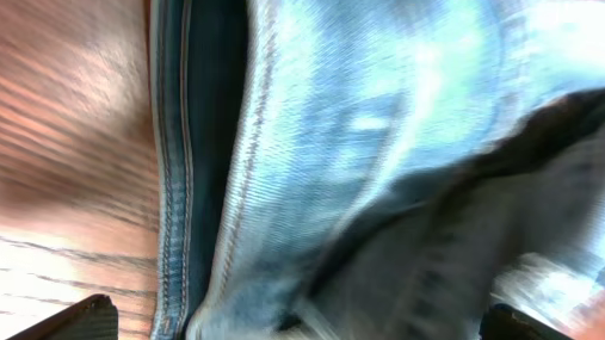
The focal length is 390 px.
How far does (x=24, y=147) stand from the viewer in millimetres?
109

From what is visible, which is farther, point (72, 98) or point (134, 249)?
point (134, 249)

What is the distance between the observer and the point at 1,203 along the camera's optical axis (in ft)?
0.362

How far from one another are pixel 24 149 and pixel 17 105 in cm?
1.3

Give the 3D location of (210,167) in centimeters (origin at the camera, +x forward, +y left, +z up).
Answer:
(13.6, 3.2, 0.1)

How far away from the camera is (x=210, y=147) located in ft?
0.440

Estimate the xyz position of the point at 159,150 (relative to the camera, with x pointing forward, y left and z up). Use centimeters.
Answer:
(12.7, 4.7, 0.6)

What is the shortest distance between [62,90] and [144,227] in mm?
50

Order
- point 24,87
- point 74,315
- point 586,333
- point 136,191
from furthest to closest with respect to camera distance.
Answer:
point 586,333, point 136,191, point 24,87, point 74,315

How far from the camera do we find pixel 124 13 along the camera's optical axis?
11.1 centimetres

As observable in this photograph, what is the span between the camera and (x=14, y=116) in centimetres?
10.6

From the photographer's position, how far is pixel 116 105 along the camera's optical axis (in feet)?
0.385

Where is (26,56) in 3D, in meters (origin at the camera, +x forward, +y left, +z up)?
(0.103, 0.074, 0.030)

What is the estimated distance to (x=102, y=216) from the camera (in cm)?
12.5

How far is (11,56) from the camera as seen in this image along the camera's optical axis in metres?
0.102

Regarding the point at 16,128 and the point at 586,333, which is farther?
the point at 586,333

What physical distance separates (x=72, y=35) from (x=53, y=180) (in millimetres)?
43

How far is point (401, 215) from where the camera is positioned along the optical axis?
0.512 feet

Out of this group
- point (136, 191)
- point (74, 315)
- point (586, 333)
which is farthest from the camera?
point (586, 333)

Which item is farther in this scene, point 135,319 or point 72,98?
point 135,319

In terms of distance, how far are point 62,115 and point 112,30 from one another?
1.11 inches

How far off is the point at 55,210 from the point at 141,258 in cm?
3.2

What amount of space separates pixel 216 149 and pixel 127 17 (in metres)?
0.048
